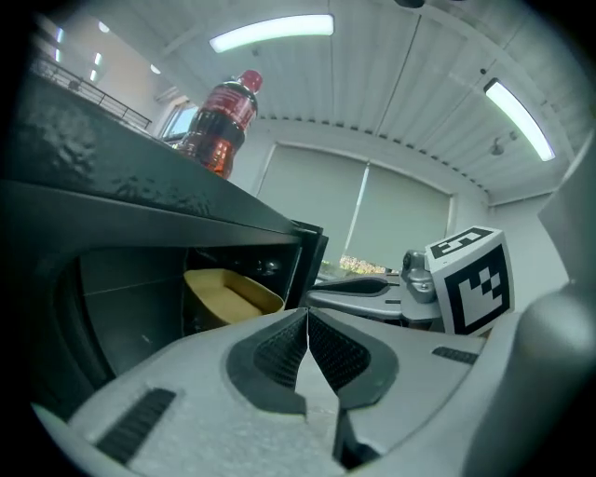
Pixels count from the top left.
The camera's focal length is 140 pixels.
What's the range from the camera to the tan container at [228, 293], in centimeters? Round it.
26 cm
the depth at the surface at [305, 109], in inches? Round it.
68 in
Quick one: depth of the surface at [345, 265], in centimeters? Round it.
217 cm
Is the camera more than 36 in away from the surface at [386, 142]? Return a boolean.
true
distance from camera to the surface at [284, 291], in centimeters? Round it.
32 cm
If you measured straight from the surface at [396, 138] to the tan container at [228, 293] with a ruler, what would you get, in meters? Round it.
2.72 m
